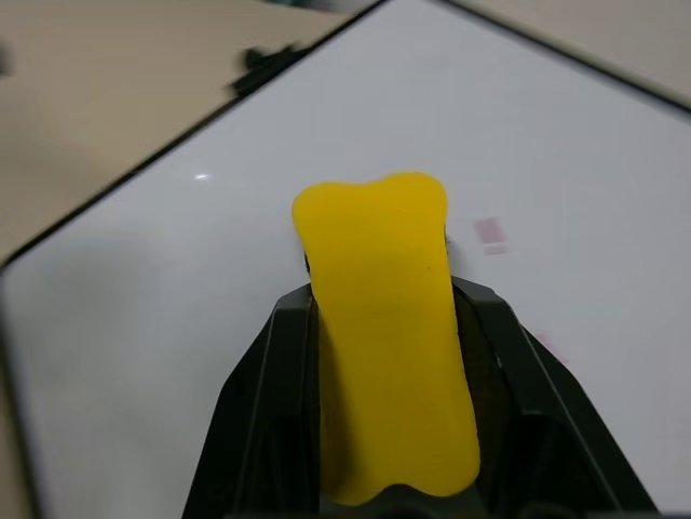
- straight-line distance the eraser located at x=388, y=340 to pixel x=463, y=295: 19 millimeters
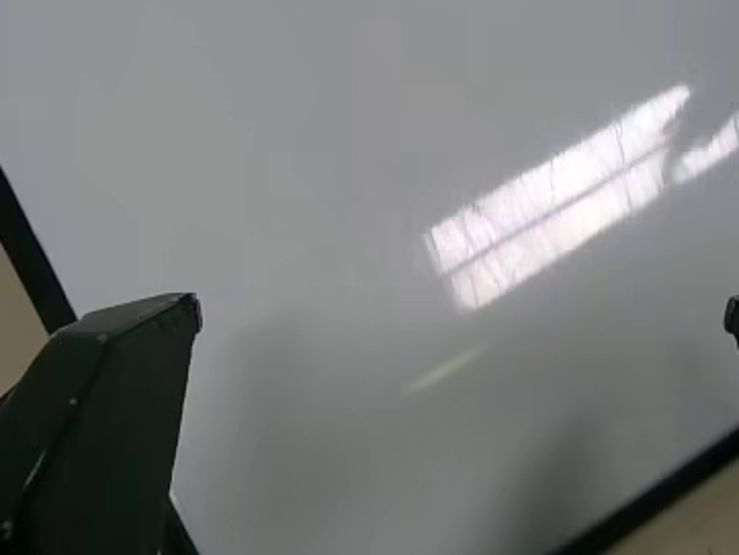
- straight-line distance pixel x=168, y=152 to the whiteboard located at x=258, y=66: 23 millimeters
